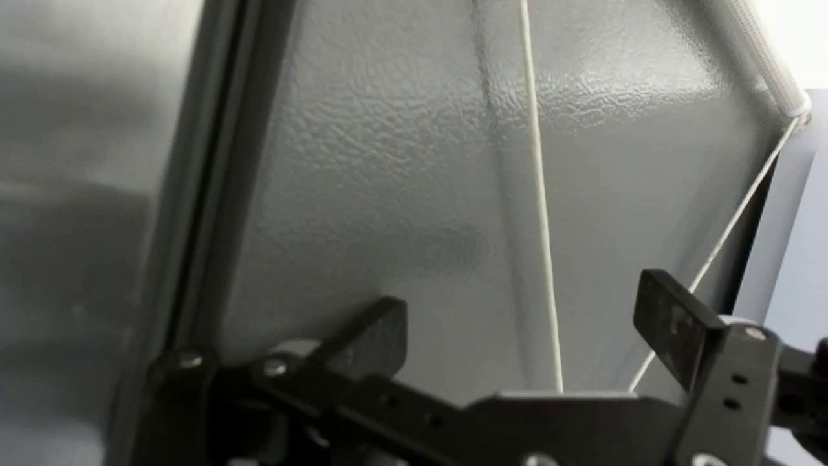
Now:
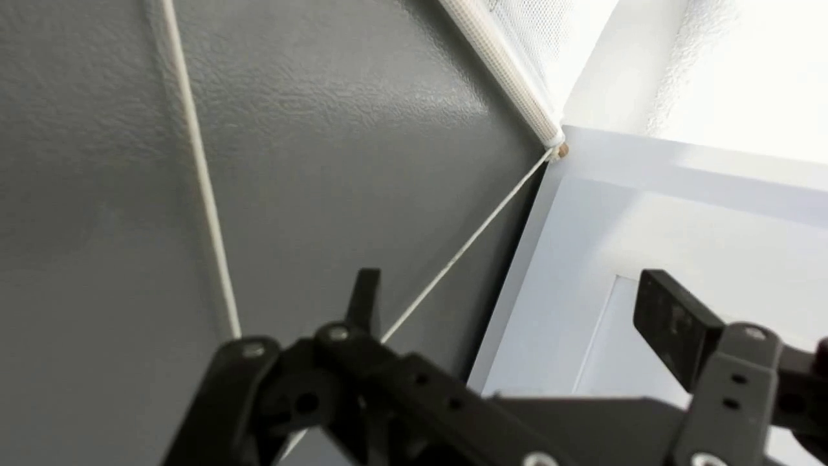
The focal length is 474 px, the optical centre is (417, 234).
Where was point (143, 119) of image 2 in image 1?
[490, 158]
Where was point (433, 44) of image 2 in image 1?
[694, 29]
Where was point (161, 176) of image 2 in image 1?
[500, 210]
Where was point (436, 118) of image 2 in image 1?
[694, 107]
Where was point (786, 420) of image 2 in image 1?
on the gripper
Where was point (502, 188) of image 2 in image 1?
[744, 171]
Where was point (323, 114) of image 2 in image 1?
[610, 123]
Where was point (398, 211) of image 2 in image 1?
[662, 212]
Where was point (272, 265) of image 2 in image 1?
[571, 283]
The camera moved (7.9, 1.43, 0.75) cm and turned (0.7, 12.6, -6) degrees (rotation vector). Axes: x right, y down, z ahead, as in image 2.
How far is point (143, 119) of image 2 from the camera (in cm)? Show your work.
In image 1: (490, 158)
Lens distortion: small
Without the rotation = (490, 158) rotated by (-0.7, -12.6, 6) degrees = (392, 167)
Parallax in x = 392 - 143 = 249 px
Pixels from centre = 392 - 417 = -25 px
Depth = (focal length * move right - pixels from centre * move ahead) / parallax = (474 * 7.9 - (-25) * 0.75) / 249 = (3744.6 - (-18.75)) / 249 = 3763.35 / 249 = 15.1 cm
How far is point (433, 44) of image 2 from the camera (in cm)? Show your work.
In image 1: (694, 29)
Lens distortion: small
Without the rotation = (694, 29) rotated by (-0.7, -12.6, 6) degrees = (584, 77)
Parallax in x = 584 - 433 = 151 px
Pixels from centre = 584 - 417 = 167 px
Depth = (focal length * move right - pixels from centre * move ahead) / parallax = (474 * 7.9 - 167 * 0.75) / 151 = (3744.6 - 125.25) / 151 = 3619.35 / 151 = 24.0 cm
